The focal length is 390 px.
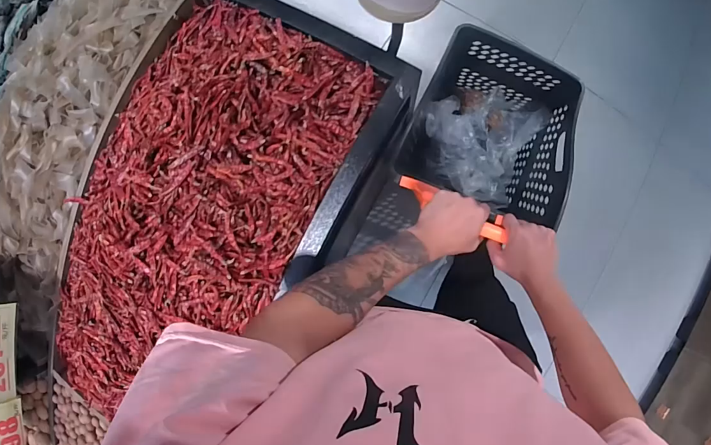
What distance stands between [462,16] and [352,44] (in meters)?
1.113

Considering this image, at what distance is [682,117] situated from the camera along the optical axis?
1311 mm

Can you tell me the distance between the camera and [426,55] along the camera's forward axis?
4.733 ft

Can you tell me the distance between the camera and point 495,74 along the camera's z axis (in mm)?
1091

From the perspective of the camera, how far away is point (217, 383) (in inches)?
9.32

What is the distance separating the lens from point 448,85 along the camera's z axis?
46.87 inches

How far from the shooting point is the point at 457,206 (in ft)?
1.753

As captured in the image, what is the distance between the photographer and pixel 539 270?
50.6 centimetres

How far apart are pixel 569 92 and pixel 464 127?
1.086 feet

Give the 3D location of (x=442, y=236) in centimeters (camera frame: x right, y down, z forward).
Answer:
(11.8, 2.0, 52.1)

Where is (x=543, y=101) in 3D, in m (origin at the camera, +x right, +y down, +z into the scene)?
(0.547, -0.366, 1.025)

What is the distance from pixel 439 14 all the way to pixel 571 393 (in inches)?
56.68

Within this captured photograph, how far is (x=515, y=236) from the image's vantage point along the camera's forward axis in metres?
0.525

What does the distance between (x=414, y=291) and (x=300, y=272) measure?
37.93 inches

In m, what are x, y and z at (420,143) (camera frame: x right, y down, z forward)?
(0.199, -0.247, 1.193)

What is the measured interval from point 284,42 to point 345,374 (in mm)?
473

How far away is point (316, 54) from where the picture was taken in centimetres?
54.8
